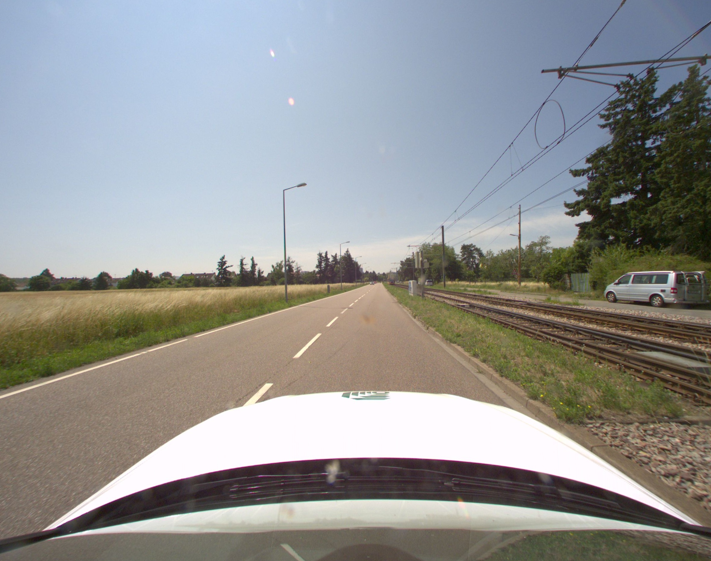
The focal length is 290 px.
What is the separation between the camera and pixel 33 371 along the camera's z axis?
17.0 ft

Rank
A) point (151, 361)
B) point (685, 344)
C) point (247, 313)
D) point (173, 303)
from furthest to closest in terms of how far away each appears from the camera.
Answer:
point (247, 313), point (173, 303), point (685, 344), point (151, 361)

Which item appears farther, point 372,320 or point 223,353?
point 372,320

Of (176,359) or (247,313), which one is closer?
(176,359)

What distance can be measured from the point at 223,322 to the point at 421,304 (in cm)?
970

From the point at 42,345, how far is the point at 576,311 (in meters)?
18.4

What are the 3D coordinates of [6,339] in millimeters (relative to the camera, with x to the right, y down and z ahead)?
(-6883, 1151, 5877)

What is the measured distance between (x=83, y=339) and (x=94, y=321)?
2.00ft

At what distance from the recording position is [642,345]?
636 cm

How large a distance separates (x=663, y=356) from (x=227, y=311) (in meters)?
15.2

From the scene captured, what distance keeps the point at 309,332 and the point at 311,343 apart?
68.4 inches

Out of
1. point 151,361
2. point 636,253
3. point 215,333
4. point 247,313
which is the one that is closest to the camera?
point 151,361

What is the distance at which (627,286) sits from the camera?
17383 mm

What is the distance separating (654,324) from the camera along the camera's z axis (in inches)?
334

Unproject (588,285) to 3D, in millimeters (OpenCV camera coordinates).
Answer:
(21375, 434, 26374)

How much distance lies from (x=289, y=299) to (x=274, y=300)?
2735 millimetres

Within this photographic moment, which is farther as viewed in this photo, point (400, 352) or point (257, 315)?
point (257, 315)

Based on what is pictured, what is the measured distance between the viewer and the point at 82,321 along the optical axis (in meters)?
7.56

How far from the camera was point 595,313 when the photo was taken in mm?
12418

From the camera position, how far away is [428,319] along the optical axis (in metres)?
10.3

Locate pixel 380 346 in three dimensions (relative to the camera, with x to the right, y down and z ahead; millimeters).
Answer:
(581, 1546, 6885)

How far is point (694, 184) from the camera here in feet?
61.9

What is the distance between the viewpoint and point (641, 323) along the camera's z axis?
887 centimetres
